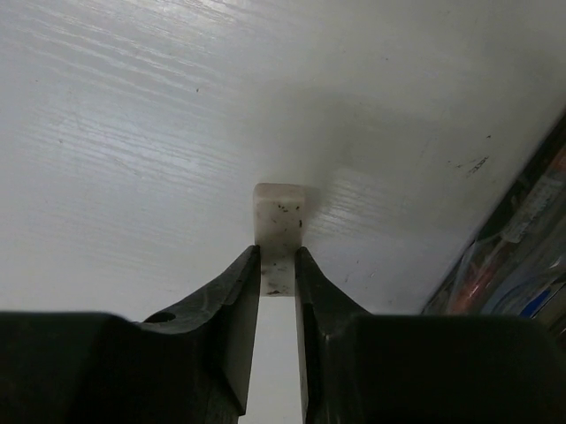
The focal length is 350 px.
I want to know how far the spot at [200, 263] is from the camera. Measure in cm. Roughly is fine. 16
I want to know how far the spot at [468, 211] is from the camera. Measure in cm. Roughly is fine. 15
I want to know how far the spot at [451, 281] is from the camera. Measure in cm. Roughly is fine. 17
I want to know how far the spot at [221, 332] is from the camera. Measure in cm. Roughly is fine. 7
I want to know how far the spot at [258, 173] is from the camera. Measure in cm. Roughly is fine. 14
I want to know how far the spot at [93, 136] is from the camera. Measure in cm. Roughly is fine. 13
